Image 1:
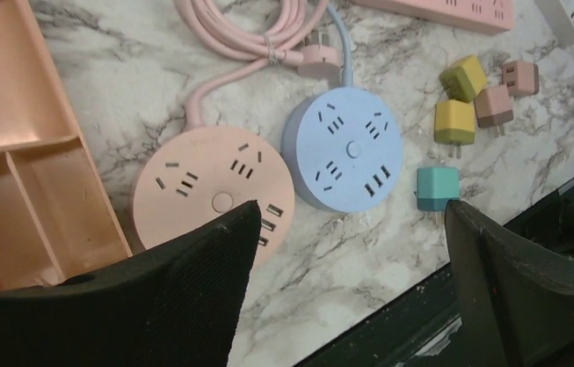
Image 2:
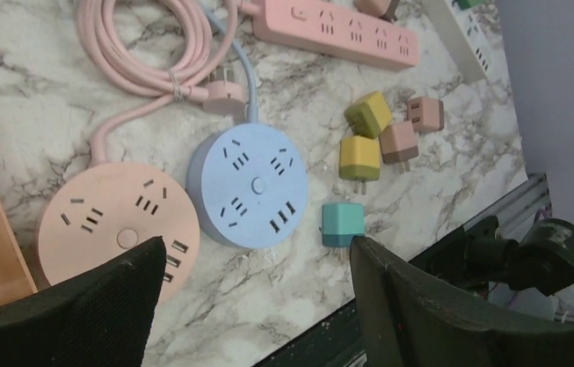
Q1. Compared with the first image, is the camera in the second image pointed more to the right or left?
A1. right

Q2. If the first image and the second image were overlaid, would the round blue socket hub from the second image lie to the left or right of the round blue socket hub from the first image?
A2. left

